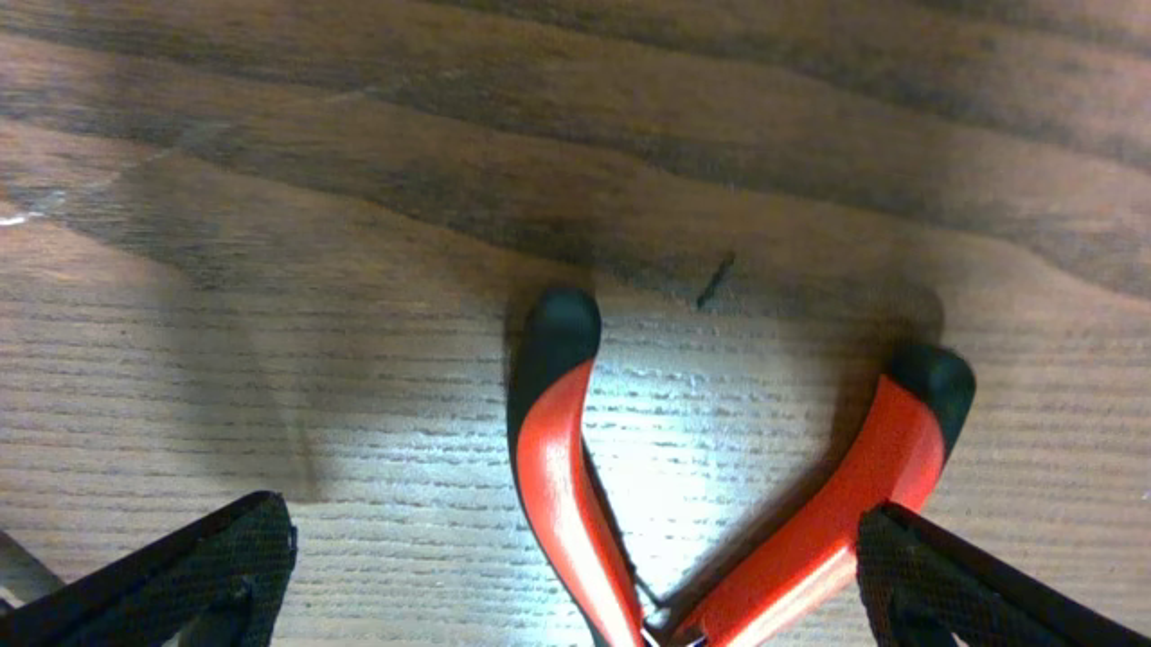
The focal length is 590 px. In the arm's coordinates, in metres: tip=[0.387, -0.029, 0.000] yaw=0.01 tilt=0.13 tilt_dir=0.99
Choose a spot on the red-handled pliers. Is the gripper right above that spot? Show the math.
Red-handled pliers: pixel (797, 568)
Going straight down, the gripper lands at: (574, 531)
Error right in the picture ~ 0.040 m
Error up in the picture ~ -0.011 m
Picture right, in the arm's axes = (cos(yaw), sin(yaw)) = (cos(0.01), sin(0.01)) = (1.000, 0.010)
Picture up, in the arm's axes = (-sin(yaw), cos(yaw)) = (-0.010, 1.000)
Move = error right * picture right + error up * picture up = 0.040 * (1.000, 0.010) + (-0.011) * (-0.010, 1.000) = (0.040, -0.011) m
Target = tip + move = (0.387, -0.029) + (0.040, -0.011) = (0.427, -0.040) m
Length of the move = sqrt(0.040**2 + (-0.011)**2) = 0.041 m
Lined up (within 0.02 m)? 0.041 >= 0.02, so no
